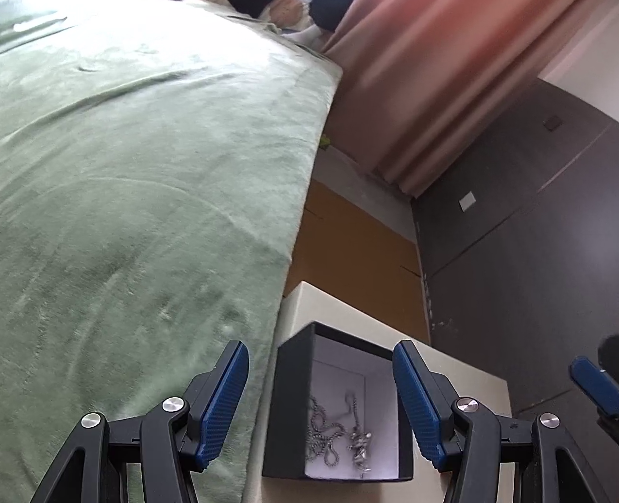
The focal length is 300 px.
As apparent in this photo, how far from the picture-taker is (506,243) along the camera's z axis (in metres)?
0.987

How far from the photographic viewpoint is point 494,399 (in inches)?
15.05

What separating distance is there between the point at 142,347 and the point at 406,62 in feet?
5.107

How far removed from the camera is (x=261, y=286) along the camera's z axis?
290 mm

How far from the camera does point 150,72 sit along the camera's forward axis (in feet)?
1.357

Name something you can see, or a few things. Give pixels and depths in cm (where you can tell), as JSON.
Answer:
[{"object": "green bed", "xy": [99, 198], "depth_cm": 23.5}, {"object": "black jewelry box", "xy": [285, 417], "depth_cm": 18.6}, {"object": "silver chain necklace", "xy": [337, 433]}]

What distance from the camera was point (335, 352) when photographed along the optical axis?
24.9 centimetres

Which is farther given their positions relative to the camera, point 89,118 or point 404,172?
point 404,172

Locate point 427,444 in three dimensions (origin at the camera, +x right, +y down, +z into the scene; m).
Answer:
(0.033, 0.054, 0.067)

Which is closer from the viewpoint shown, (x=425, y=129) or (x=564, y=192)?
(x=564, y=192)

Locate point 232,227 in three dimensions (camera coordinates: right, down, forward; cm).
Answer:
(-8.2, -2.6, 31.1)

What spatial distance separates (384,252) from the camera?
130.5 cm

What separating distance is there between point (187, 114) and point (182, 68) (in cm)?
19.2

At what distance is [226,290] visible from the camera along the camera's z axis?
0.262m

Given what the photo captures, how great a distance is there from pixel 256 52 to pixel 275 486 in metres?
1.006

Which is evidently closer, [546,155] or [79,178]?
[79,178]

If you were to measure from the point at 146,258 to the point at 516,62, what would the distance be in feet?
5.741

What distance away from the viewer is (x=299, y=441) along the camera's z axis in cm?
15.8
